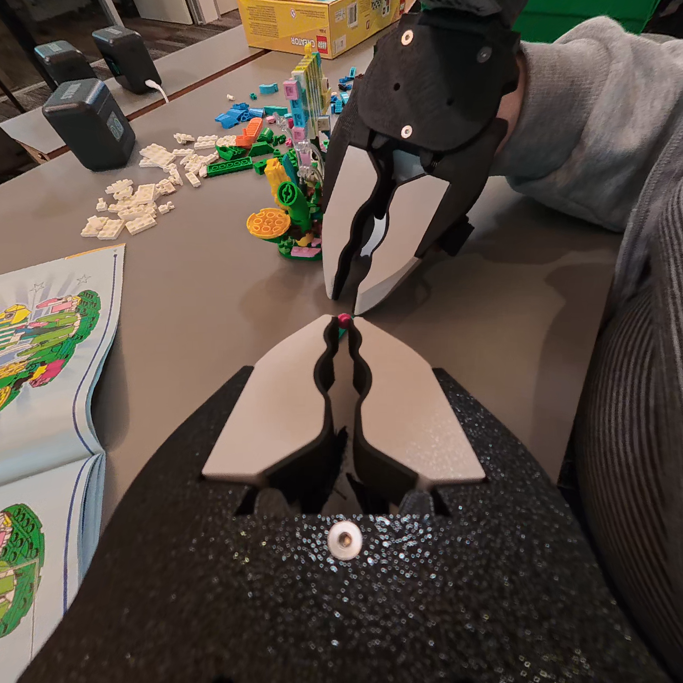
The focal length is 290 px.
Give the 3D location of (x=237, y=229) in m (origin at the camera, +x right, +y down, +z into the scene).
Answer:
(-0.095, -0.102, 0.261)

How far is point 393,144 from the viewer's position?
16.4cm

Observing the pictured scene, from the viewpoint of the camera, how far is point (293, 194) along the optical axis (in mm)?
194

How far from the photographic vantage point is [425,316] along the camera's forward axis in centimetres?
20.0

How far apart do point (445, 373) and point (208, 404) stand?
73 millimetres

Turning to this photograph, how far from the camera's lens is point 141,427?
0.17 metres

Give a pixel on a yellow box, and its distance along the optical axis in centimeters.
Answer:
(318, 26), 44.5 centimeters

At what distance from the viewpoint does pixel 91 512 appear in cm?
14.3

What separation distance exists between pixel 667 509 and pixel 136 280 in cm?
34.3

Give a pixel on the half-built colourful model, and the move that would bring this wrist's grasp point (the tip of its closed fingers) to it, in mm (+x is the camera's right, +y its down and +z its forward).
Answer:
(292,207), offset (-34, -83, 54)

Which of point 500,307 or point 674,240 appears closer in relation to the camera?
point 674,240

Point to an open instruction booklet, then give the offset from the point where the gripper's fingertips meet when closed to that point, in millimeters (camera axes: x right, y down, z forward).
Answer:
[48, 332], offset (-214, 3, 65)

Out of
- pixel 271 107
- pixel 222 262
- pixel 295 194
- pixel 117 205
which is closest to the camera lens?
pixel 295 194

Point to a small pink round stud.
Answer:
(344,320)

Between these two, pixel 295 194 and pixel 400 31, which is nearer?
pixel 400 31

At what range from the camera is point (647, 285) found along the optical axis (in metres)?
0.19

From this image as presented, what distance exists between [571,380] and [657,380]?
0.04m

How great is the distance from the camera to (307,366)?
9.5 centimetres

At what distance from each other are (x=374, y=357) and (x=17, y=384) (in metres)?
0.22

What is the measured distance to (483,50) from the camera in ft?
0.43

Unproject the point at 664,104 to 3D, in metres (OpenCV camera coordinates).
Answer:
(0.195, -0.143, 0.173)
